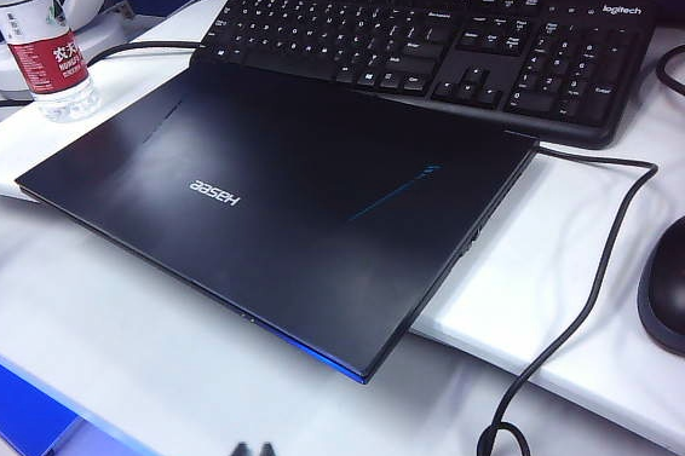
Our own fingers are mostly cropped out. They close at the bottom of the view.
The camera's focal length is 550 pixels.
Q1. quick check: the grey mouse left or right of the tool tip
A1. Right.

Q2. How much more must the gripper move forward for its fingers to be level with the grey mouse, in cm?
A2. 17.9cm.

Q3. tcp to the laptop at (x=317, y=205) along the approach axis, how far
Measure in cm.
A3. 28.0cm.

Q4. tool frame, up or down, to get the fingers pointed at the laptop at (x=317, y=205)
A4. Down.

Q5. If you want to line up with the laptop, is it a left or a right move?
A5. Right.

